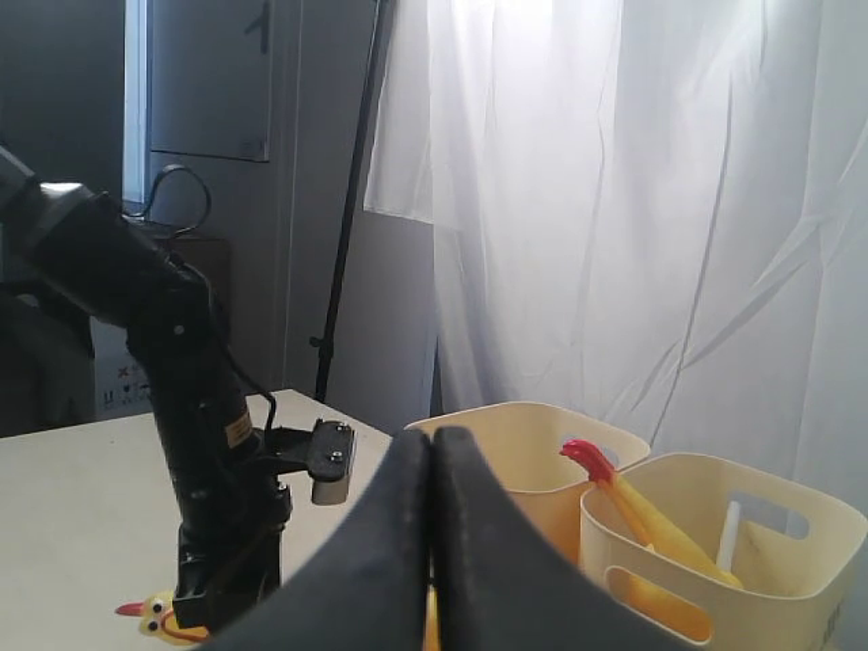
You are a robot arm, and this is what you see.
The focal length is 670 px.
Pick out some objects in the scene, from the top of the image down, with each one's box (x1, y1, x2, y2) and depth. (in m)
white curtain: [366, 0, 868, 511]; 0.886 m
cream plastic bin: [407, 401, 650, 563]; 0.781 m
yellow rubber chicken: [561, 439, 743, 642]; 0.509 m
cream plastic bin: [580, 454, 868, 651]; 0.621 m
yellow rubber chicken: [115, 591, 209, 646]; 0.461 m

